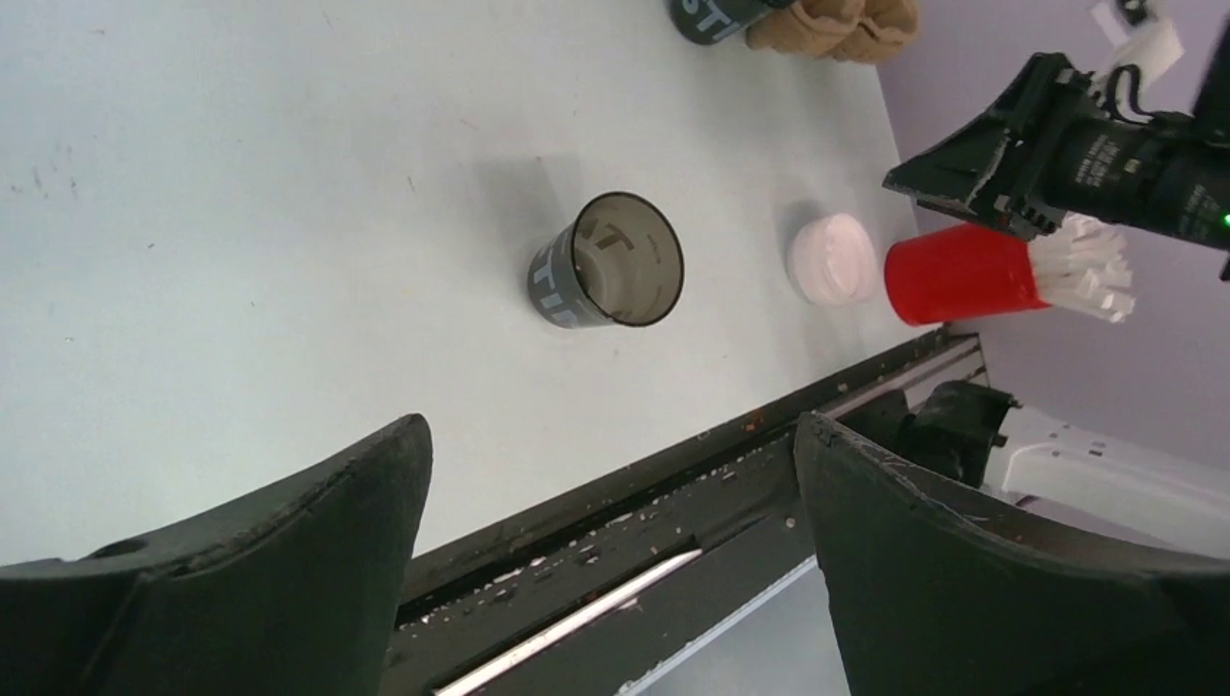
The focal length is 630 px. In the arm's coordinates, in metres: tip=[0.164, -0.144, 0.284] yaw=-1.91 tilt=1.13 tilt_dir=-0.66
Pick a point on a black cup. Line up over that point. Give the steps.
Black cup: pixel (608, 268)
Where the gripper would land: (359, 436)
Error right in the image: about 0.166 m
Error up in the image: about 0.125 m
Image right, in the arm's axes = (cos(yaw), sin(yaw)) = (cos(-1.91), sin(-1.91)) = (-0.333, -0.943)
Image up, in the arm's axes = (-sin(yaw), cos(yaw)) = (0.943, -0.333)
Move = error right * image right + error up * image up = 0.166 * (-0.333, -0.943) + 0.125 * (0.943, -0.333) = (0.063, -0.198) m
New position = tip + move = (0.164, -0.144) + (0.063, -0.198) = (0.227, -0.342) m
Length of the move = sqrt(0.063^2 + (-0.198)^2) = 0.208 m
Already lined up (within 0.02 m)? 0.208 >= 0.02, so no
